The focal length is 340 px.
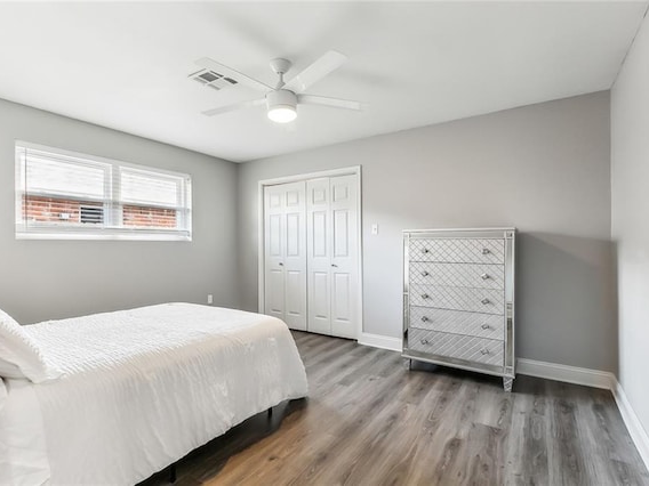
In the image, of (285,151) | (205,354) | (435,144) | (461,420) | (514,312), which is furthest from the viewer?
(285,151)

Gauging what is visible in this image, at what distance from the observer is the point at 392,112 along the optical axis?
331 centimetres

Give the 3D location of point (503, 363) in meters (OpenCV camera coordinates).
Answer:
(1.46, 0.99, 2.82)

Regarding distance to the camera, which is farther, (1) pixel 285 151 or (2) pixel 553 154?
(1) pixel 285 151

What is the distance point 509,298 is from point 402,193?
1573mm

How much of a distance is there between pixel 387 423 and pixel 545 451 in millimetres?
895

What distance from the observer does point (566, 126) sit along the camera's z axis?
300 centimetres

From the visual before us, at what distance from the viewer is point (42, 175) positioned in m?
3.16

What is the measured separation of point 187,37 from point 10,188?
227cm

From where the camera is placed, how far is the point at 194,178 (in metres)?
4.57

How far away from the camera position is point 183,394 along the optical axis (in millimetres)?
1731

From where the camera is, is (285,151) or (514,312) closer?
(514,312)

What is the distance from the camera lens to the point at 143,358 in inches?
65.2

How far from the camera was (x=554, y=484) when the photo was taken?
1.72 m

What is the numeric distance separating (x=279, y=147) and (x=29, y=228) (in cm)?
278

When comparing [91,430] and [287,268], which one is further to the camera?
[287,268]

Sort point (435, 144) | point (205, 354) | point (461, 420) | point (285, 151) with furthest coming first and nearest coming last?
1. point (285, 151)
2. point (435, 144)
3. point (461, 420)
4. point (205, 354)

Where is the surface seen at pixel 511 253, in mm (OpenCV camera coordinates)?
(1525, 89, 2819)

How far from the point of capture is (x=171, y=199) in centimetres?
432

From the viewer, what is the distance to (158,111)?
318 centimetres

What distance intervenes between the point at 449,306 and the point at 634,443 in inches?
54.4

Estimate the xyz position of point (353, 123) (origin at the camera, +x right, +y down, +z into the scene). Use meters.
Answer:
(0.31, -1.27, 3.61)

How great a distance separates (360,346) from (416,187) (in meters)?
1.94
